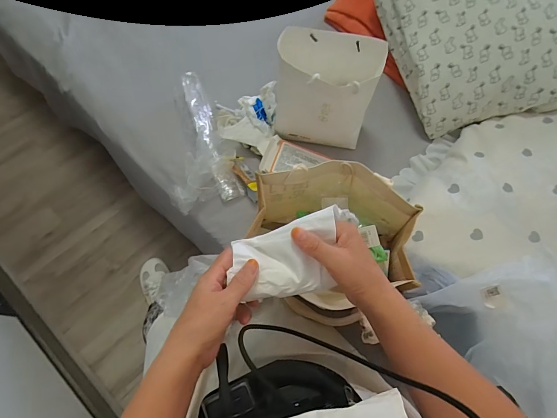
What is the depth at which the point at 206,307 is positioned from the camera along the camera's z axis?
311 millimetres

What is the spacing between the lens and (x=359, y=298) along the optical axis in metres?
0.34

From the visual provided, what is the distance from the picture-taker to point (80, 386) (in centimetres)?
97.6

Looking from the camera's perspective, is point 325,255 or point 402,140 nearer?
point 325,255

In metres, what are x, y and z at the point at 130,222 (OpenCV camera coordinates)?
(-0.512, 0.046, 1.159)

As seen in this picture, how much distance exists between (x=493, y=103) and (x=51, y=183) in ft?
4.65

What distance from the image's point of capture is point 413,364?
325 millimetres

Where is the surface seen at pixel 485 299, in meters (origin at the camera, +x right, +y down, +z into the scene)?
(0.317, 0.138, 0.478)

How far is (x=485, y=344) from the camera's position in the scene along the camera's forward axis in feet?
1.48

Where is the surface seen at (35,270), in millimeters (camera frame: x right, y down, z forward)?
(-785, 200, 1098)

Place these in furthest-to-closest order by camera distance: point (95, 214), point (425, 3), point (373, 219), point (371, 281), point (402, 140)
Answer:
point (95, 214), point (402, 140), point (425, 3), point (373, 219), point (371, 281)

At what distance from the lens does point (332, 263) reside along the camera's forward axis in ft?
1.08

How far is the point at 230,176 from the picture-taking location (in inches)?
27.64

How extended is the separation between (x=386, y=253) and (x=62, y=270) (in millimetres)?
1067

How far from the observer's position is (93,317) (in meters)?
1.07

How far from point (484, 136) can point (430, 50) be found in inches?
8.87

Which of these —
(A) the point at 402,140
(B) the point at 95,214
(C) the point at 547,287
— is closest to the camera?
(C) the point at 547,287

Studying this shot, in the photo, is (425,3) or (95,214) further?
(95,214)

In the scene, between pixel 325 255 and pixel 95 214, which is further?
pixel 95 214

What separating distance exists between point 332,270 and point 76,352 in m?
1.03

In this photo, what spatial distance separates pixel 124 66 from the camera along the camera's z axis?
2.807 ft

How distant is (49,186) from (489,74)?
1.41 m

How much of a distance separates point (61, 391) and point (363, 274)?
895mm
